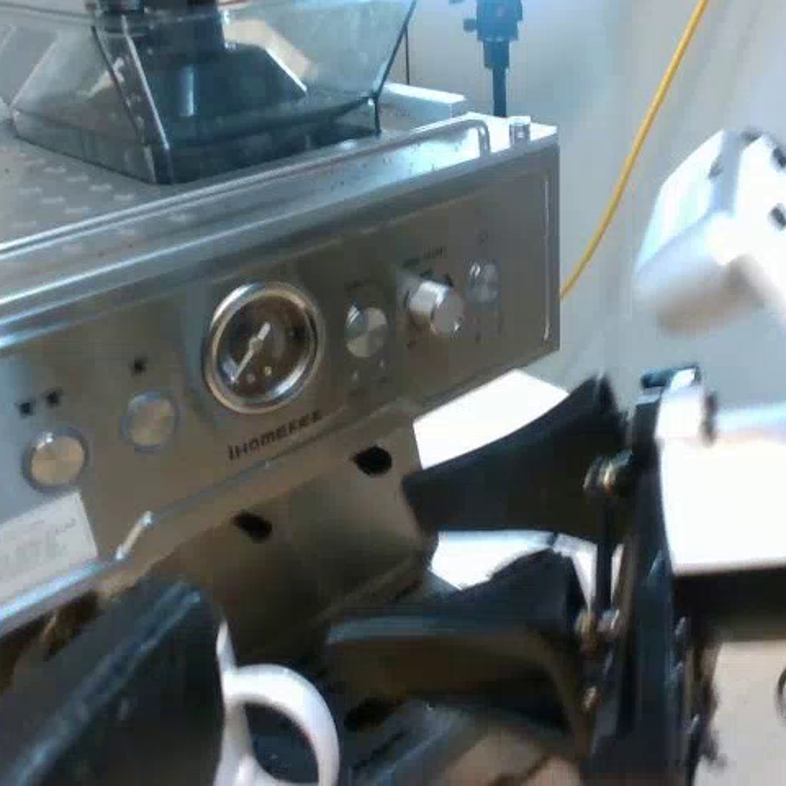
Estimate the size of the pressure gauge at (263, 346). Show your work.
Physical span: about 4.3 cm
Edges: (263, 284), (263, 411)
Span in the image = 411 - 284 = 127 px
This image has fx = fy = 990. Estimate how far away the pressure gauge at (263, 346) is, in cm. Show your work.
Depth = focal length * physical span / span in the image = 990 * 4.3 / 127 = 33.5 cm
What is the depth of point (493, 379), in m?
0.42
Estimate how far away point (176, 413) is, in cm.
31.0
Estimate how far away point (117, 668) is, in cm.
9.2
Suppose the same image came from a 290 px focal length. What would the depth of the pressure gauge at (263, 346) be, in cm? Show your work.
Depth = focal length * physical span / span in the image = 290 * 4.3 / 127 = 9.8 cm
